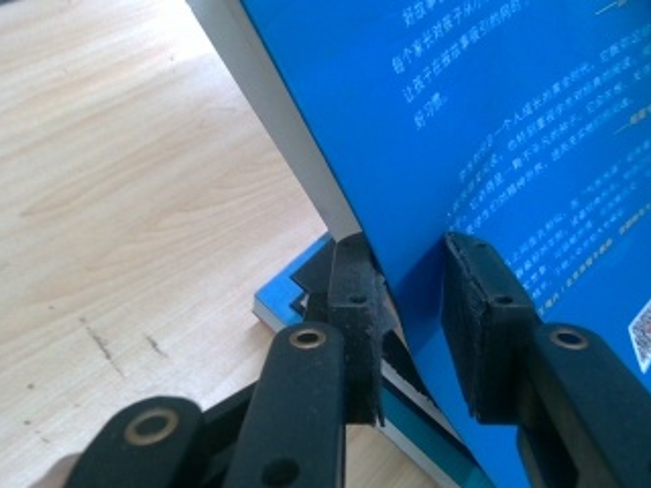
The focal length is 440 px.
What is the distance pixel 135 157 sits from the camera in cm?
31.6

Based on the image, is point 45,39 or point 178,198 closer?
point 178,198

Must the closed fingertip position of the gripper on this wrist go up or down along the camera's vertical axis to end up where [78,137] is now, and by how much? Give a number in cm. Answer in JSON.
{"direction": "up", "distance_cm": 8.1}

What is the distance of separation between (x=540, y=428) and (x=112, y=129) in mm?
336

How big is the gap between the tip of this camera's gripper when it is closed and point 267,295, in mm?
139

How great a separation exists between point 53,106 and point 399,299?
32.4 cm

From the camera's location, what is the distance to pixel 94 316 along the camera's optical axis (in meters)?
0.26

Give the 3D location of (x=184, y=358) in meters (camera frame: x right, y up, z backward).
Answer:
(-0.078, -0.064, -0.255)

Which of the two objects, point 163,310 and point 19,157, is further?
point 19,157

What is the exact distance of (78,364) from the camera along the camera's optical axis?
24.7 centimetres

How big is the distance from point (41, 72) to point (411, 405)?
0.35 metres

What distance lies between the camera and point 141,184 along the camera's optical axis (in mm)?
307

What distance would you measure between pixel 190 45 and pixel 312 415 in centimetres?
38.6

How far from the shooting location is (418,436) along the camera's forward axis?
0.708ft

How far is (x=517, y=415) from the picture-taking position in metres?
0.07

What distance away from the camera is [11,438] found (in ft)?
0.75

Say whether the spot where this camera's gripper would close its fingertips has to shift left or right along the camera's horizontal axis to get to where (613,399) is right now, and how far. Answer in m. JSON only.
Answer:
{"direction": "right", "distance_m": 0.017}

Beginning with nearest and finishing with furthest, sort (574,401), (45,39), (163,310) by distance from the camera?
1. (574,401)
2. (163,310)
3. (45,39)

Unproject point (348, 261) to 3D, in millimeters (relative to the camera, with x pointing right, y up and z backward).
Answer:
(5, -4, -92)

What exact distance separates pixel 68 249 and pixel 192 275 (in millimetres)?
74

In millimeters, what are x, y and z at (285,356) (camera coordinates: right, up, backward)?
(-6, -17, -69)

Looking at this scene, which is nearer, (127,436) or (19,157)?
(127,436)

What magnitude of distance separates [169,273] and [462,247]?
0.729ft

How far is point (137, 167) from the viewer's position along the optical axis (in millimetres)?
312

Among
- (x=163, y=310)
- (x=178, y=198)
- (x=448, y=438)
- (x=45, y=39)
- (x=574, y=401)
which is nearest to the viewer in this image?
(x=574, y=401)

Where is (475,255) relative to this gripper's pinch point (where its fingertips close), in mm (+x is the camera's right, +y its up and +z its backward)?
(12, 5, 20)

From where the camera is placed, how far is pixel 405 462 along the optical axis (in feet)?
0.79
